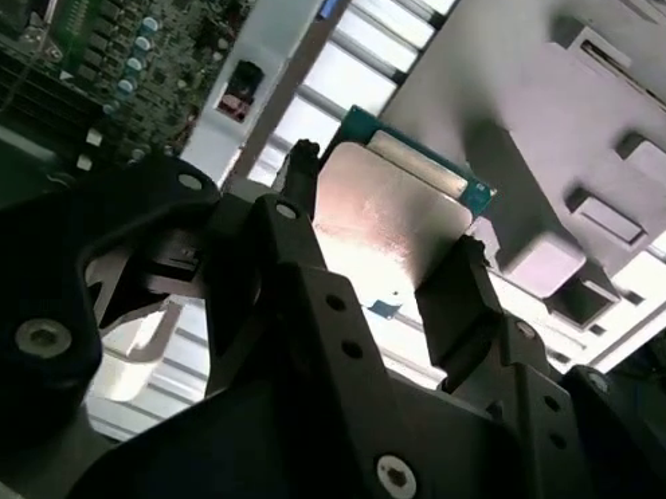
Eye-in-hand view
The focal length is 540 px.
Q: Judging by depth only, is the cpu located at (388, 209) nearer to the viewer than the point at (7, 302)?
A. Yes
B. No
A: B
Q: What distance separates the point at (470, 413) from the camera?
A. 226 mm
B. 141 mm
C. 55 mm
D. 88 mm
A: D
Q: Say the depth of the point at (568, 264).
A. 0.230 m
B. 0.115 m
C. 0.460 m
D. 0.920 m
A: A
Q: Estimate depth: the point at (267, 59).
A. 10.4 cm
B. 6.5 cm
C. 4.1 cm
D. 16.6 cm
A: D
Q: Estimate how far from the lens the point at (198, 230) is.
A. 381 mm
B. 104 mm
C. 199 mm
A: B
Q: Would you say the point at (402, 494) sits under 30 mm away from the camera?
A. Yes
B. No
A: B
